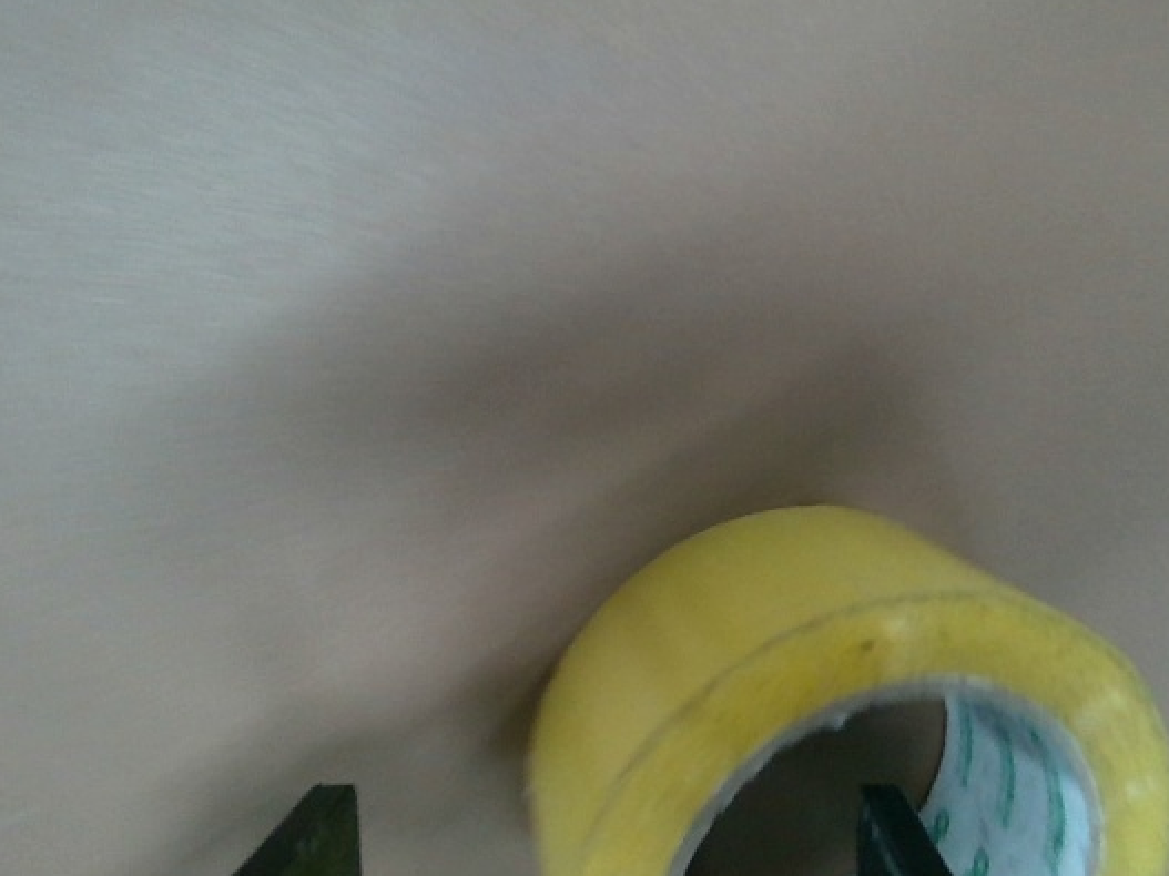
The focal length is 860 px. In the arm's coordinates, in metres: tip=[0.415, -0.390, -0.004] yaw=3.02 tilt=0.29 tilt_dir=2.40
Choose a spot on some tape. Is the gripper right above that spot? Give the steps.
Tape: at (797, 619)
Where the gripper would land: (609, 804)
Gap right in the image ~ 0.022 m
Gap up in the image ~ 0.050 m
Image right, in the arm's axes = (cos(yaw), sin(yaw)) = (cos(3.02), sin(3.02)) = (-0.993, 0.121)
Image up, in the arm's axes = (-sin(yaw), cos(yaw)) = (-0.121, -0.993)
Move = gap right * image right + gap up * image up = 0.022 * (-0.993, 0.121) + 0.050 * (-0.121, -0.993) = (-0.028, -0.047) m
Goal = tip + move = (0.415, -0.390) + (-0.028, -0.047) = (0.387, -0.437) m
Distance to move = sqrt((-0.028)**2 + (-0.047)**2) = 0.055 m
Lined up (within 0.02 m)? 0.055 >= 0.02, so no
